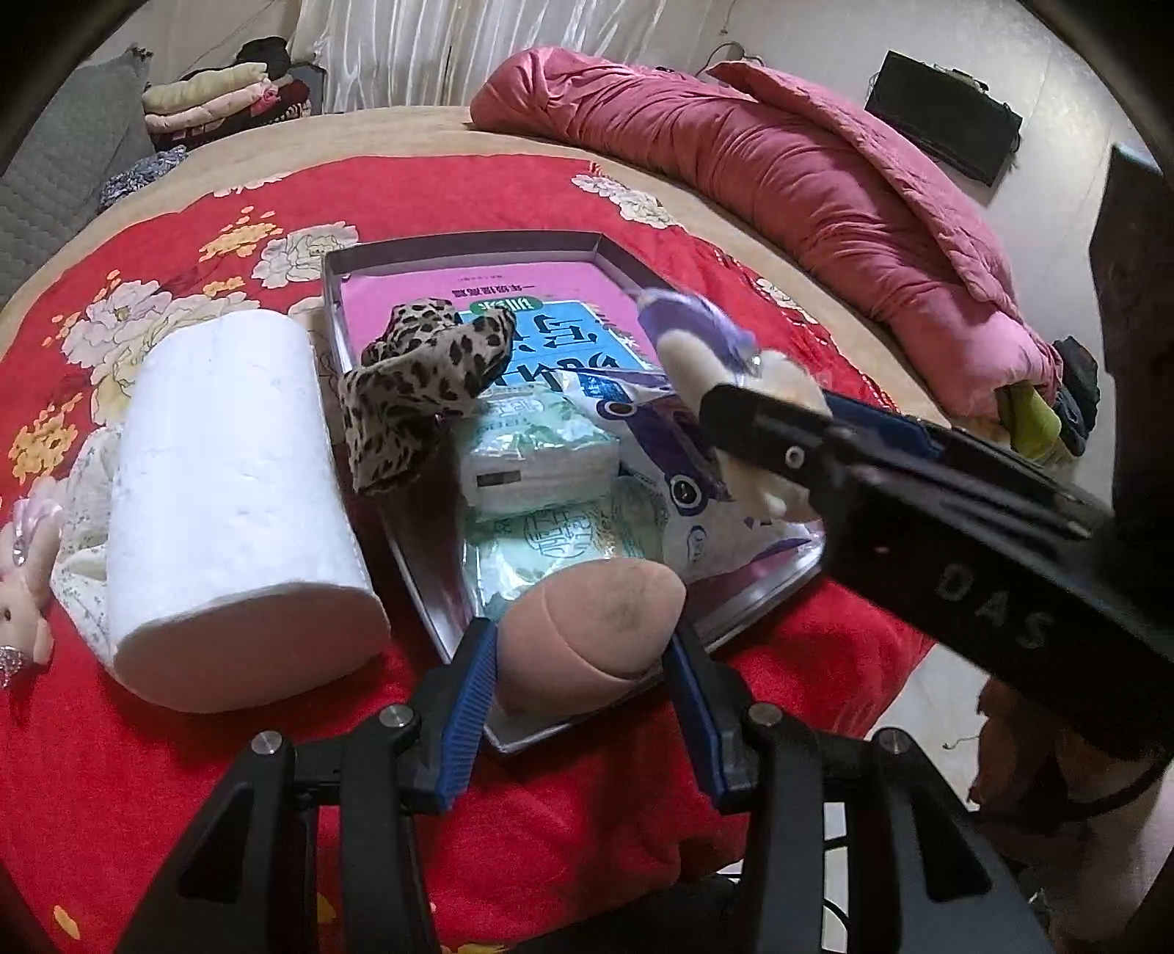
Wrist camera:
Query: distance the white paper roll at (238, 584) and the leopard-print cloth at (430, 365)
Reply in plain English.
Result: Close to 7.0 cm.
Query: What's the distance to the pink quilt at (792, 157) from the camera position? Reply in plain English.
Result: 47.8 cm or so.
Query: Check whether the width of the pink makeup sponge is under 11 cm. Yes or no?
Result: Yes
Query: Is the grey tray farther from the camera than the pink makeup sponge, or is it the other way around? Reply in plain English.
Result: The grey tray lies farther out.
